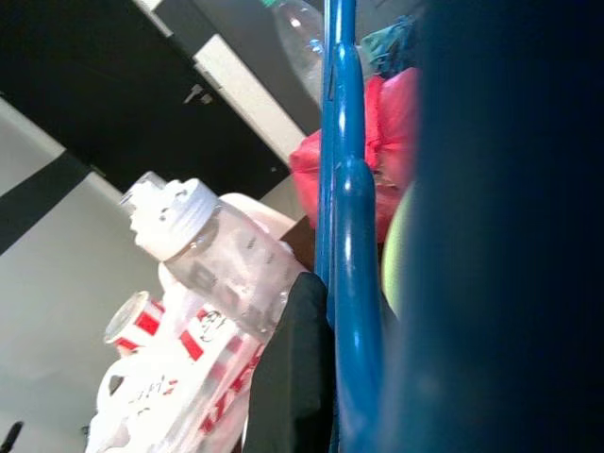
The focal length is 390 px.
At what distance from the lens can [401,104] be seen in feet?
1.208

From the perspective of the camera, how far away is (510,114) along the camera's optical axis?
79mm

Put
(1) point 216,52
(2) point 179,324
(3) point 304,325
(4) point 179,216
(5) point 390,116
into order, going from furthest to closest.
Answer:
(1) point 216,52
(2) point 179,324
(5) point 390,116
(4) point 179,216
(3) point 304,325

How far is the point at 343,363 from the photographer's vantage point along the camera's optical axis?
0.223 feet

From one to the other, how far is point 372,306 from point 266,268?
0.229 m

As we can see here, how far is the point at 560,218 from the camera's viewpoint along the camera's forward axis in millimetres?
62

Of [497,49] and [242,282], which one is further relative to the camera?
[242,282]

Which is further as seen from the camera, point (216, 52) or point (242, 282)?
point (216, 52)

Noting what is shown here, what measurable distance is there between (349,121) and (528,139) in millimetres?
41

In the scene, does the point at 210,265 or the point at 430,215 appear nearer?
the point at 430,215

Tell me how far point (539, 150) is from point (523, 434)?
0.048 m

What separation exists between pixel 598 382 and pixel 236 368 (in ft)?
1.171

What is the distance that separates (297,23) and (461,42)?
35.0 cm

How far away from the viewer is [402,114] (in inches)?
14.34

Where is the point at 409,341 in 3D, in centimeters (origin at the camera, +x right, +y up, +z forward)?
(1.9, -2.0, 6.7)

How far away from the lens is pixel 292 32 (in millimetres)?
411

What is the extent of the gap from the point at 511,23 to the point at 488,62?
0.039 feet

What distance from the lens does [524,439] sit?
0.166 feet

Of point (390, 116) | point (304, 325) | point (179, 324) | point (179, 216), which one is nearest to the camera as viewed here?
point (304, 325)

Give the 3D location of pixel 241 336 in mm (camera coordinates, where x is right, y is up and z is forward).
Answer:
(-60, -108, 378)

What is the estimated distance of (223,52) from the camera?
154.6 centimetres

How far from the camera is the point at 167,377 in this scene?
0.400 meters

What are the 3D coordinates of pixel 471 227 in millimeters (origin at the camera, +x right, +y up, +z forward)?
(31, 0, 70)
